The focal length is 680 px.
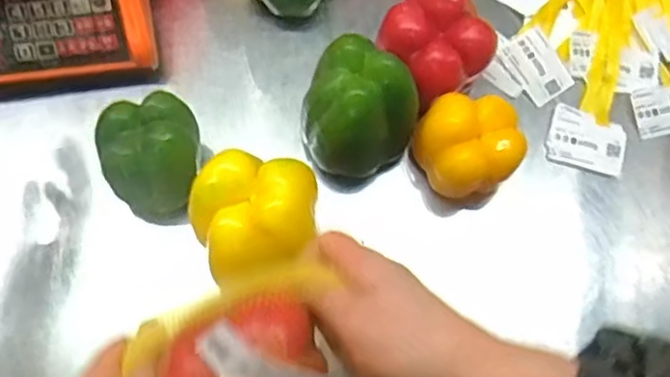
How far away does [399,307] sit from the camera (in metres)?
0.350

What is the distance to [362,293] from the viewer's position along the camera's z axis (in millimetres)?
357

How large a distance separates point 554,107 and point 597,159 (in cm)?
5.6

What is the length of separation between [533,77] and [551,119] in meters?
0.040

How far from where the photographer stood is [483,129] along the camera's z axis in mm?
505

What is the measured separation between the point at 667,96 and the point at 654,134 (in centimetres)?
3.7

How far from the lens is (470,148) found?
502mm

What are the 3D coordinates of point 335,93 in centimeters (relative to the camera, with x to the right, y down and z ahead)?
(0.2, -6.9, 48.7)

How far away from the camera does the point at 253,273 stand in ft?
1.475

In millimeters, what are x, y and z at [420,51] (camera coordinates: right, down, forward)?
(67, -106, 518)

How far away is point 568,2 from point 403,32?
0.192 meters

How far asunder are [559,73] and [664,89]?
9.4 centimetres

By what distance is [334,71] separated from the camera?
0.497 metres

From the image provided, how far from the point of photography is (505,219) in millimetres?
602

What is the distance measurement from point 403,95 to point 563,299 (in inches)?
9.33

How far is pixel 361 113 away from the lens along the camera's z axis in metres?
0.487

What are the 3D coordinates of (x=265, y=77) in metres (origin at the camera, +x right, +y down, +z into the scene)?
(-0.060, -0.098, 0.593)

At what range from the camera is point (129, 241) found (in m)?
0.730
